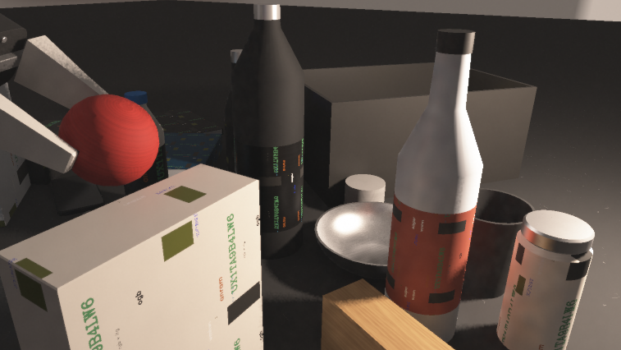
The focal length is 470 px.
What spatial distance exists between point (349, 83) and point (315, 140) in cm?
24.4

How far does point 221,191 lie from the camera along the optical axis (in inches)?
12.89

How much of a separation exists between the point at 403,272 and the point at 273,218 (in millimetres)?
195

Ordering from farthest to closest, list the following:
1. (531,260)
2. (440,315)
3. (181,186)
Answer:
(440,315) → (531,260) → (181,186)

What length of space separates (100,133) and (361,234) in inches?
16.39

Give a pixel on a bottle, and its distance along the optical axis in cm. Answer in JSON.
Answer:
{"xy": [271, 130], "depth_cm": 54.2}

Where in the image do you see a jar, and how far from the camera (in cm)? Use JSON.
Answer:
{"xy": [545, 284], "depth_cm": 42.0}

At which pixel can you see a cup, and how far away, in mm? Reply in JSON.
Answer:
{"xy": [493, 241], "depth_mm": 505}

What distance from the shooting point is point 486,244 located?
0.51 metres

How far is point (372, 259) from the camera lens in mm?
609

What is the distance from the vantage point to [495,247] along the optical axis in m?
0.51

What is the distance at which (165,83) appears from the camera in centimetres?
155.9

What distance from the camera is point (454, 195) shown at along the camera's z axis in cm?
40.7

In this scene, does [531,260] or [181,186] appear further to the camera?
[531,260]

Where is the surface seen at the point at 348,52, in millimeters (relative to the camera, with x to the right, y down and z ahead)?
(179, -580, 2226)

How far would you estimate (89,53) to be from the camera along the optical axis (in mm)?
2093

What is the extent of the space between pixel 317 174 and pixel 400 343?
0.42 meters

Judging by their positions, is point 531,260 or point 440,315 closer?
point 531,260

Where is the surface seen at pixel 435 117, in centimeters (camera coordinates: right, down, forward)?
(10.7, -5.0, 40.4)

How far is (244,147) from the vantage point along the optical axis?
559 mm
